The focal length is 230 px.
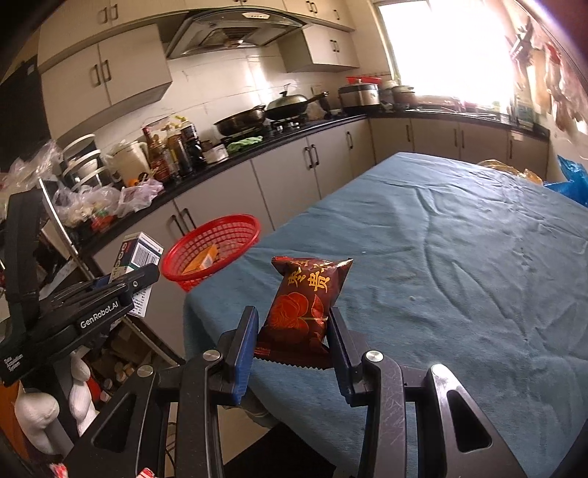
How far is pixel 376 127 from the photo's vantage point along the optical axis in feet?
4.822

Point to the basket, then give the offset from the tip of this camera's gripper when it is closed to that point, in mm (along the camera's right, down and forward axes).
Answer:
[176, 257], offset (-239, -28, 305)

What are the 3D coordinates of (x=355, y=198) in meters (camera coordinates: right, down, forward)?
(0.126, -0.105, 0.408)

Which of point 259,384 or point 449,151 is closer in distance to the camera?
point 259,384

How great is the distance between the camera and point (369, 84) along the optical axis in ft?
4.291

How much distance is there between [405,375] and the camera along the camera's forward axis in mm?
64

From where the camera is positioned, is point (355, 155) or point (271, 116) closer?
point (271, 116)

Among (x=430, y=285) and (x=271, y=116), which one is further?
(x=271, y=116)

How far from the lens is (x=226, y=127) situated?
1.067 meters

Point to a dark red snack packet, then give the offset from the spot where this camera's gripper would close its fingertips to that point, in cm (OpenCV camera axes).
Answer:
(305, 298), offset (0.7, -1.4, -1.7)

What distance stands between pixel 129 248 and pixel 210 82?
1517mm

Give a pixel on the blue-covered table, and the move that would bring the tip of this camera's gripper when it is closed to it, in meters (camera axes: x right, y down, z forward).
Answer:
(441, 257), offset (0.189, -0.031, 0.107)

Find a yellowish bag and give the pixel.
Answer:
[507, 167]

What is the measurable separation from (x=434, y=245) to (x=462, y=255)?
0.043 m

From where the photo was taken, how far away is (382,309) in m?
0.206

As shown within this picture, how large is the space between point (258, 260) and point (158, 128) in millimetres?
1254

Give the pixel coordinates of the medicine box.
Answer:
(142,254)

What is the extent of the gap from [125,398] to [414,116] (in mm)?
1808

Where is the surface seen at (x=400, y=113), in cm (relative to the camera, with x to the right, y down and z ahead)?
(80.6, -103.0, 127.1)

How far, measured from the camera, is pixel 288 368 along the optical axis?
18.1 cm

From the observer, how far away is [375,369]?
2.60 inches

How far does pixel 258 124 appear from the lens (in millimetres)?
1111
